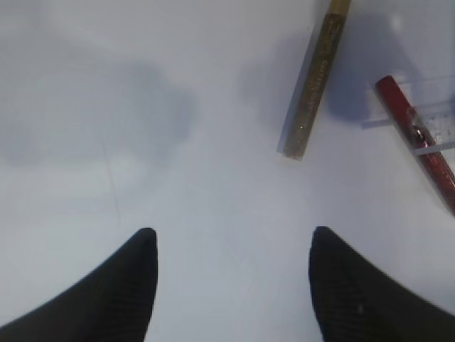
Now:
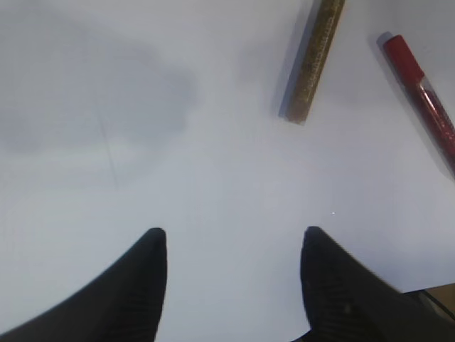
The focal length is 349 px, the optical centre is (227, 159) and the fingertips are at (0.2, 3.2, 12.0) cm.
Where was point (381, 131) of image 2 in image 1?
[377, 168]
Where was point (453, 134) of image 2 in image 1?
[445, 169]
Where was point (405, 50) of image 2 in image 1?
[396, 90]
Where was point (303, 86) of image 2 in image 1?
[299, 124]
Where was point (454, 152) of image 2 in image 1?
[448, 186]
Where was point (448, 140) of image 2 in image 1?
[442, 174]
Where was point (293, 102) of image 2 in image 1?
[291, 139]
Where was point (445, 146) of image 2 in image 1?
[438, 180]
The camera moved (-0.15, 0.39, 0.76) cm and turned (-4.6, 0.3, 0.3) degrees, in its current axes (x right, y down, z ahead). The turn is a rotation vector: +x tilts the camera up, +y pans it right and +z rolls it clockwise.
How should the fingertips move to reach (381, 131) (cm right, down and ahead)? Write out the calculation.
Match in image 1: (377, 168)
Lens distortion: small
Without the rotation = (377, 168) rotated by (4.6, -0.3, -0.3) degrees = (375, 139)
Shift in y = 139 - 131 = 8 px, too small to triangulate
Depth ≈ 24.8 cm
Right of the camera = (x - centre x) · depth / focal length = (381 - 227) · 24.8 / 349 = 10.9 cm
Down from the camera = (y - centre y) · depth / focal length = (131 - 159) · 24.8 / 349 = -2.0 cm
From the fingertips = (right, down, depth) - fingertips = (10.9, -2.0, 24.8) - (0.2, 3.2, 12.0) = (10.7, -5.2, 12.8) cm
Between the fingers? no
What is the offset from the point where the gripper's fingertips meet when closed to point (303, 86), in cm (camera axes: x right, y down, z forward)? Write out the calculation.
Match in image 1: (299, 124)
Lens distortion: small
Without the rotation = (299, 124) rotated by (4.6, -0.3, -0.3) degrees = (298, 95)
Shift in y = 95 - 86 = 9 px, too small to triangulate
Depth ≈ 22.4 cm
Right of the camera = (x - centre x) · depth / focal length = (303 - 227) · 22.4 / 349 = 4.9 cm
Down from the camera = (y - centre y) · depth / focal length = (86 - 159) · 22.4 / 349 = -4.7 cm
From the fingertips = (right, down, depth) - fingertips = (4.9, -4.7, 22.4) - (0.2, 3.2, 12.0) = (4.7, -7.9, 10.4) cm
Between the fingers? no
